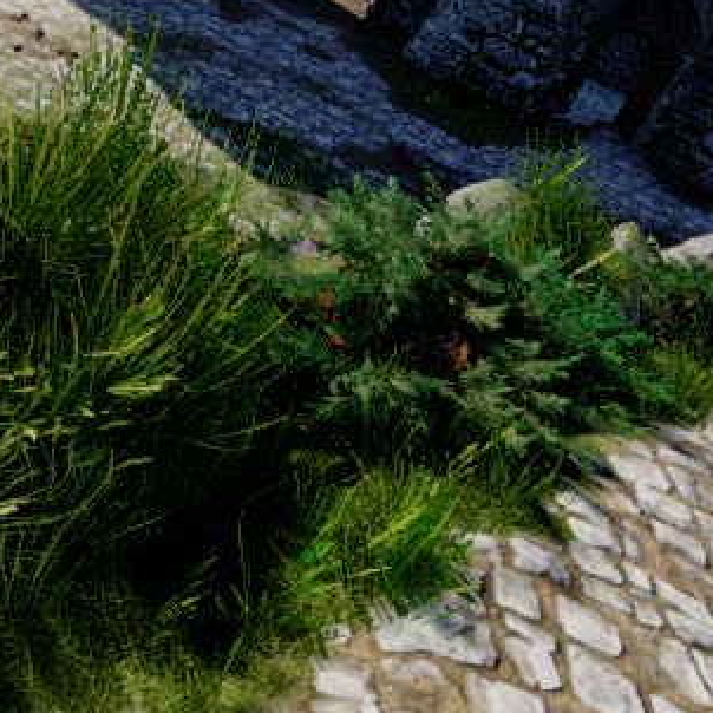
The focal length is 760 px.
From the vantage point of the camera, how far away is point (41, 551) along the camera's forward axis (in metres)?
2.56

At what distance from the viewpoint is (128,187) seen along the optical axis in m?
3.30

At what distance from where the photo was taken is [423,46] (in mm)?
23988

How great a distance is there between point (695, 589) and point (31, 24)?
1484 centimetres

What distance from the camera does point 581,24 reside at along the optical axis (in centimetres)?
2378

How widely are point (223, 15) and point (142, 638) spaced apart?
2106 centimetres

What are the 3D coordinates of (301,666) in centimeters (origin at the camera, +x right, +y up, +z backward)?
(-21, -113, -262)

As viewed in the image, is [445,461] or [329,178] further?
[329,178]

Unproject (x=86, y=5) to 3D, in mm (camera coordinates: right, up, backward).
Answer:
(-5886, 7427, -16504)

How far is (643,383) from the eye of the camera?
5.95 metres

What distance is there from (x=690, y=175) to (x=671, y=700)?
79.0 feet

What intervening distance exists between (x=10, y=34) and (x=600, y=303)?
12.0 metres

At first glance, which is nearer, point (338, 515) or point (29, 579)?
point (29, 579)

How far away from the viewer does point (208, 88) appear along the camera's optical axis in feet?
49.2

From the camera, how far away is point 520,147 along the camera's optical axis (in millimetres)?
20941

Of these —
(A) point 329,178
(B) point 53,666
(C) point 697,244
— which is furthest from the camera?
(A) point 329,178

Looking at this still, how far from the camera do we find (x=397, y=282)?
4.41 meters

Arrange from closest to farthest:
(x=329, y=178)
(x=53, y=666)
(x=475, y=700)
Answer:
(x=53, y=666) < (x=475, y=700) < (x=329, y=178)

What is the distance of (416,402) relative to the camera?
414 centimetres

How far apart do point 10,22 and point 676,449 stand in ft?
45.3

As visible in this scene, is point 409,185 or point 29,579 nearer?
point 29,579

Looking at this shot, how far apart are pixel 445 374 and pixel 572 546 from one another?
1.23 metres

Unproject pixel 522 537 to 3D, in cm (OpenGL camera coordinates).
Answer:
(80, -90, -373)
